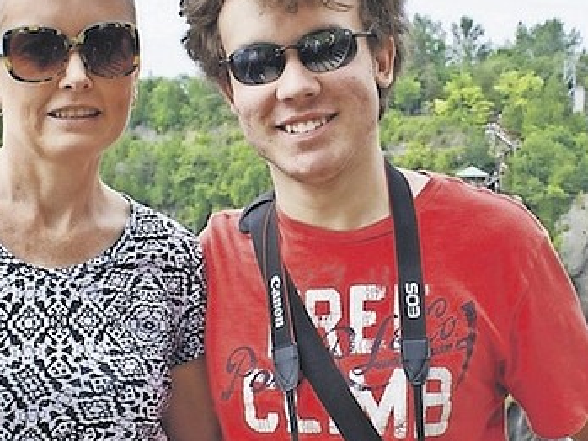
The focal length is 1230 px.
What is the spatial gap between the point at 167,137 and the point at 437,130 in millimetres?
862

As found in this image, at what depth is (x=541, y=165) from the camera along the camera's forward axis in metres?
3.15

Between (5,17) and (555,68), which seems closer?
(5,17)

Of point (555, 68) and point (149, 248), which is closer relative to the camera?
point (149, 248)

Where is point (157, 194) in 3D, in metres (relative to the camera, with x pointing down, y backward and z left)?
(-0.08, -3.58, 0.40)

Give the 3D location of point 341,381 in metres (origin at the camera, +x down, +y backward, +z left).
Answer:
(0.18, -1.39, -0.05)

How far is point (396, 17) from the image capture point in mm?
1491

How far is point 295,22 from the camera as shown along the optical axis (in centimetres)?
139

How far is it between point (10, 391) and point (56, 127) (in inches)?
11.9

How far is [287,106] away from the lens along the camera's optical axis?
4.52 ft

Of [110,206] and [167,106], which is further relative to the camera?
[167,106]

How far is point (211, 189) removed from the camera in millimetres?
3505

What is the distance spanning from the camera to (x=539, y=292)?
141 cm

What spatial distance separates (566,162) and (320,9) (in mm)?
1862

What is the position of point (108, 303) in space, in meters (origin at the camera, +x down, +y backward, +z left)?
(0.10, -1.41, 0.21)

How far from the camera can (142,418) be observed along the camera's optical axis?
55.6 inches

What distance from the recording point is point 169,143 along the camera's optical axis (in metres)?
3.59

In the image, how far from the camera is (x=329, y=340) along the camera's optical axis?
141cm

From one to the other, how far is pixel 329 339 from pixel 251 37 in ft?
1.17

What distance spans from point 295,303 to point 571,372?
328 millimetres

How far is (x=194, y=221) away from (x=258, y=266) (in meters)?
1.93
